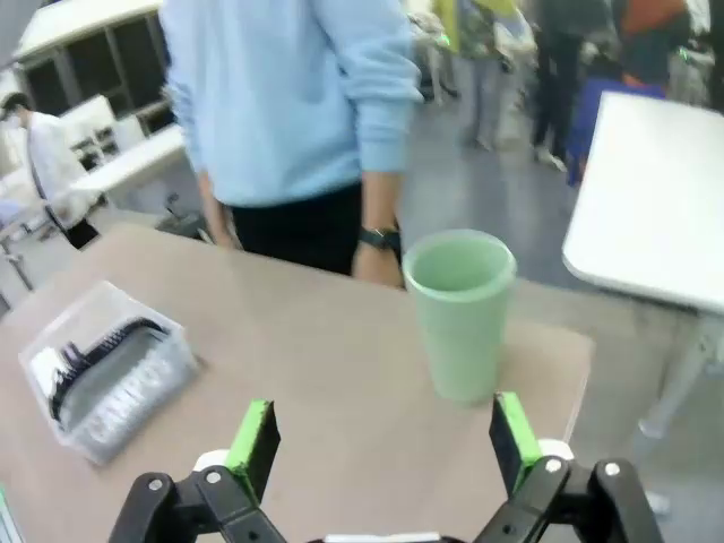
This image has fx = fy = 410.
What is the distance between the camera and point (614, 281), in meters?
0.47 meters.

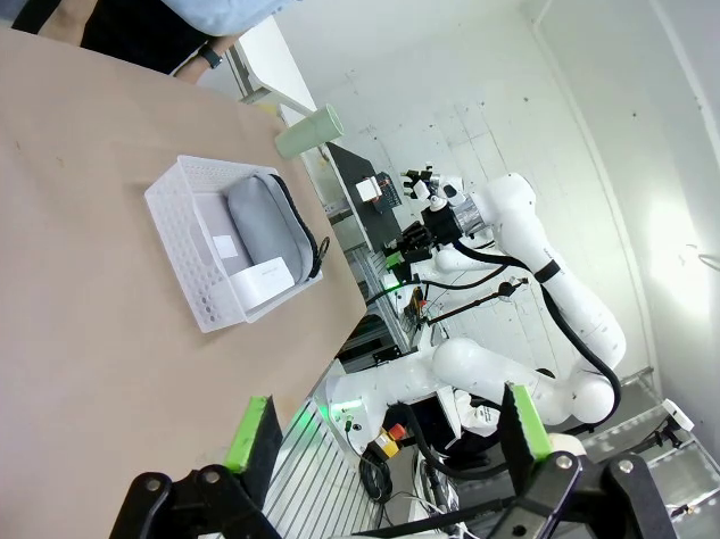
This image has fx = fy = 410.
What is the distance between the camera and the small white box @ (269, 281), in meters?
0.53 meters.

